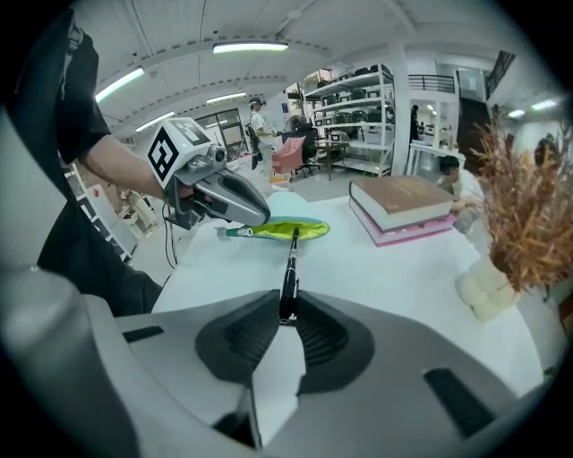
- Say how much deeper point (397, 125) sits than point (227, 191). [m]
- Roughly 1.46 metres
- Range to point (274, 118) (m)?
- Roughly 4.09 metres
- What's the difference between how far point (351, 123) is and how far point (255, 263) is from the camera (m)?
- Roughly 1.74 metres
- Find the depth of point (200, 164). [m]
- Roughly 0.15 metres
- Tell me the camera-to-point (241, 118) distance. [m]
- Roughly 4.21 metres
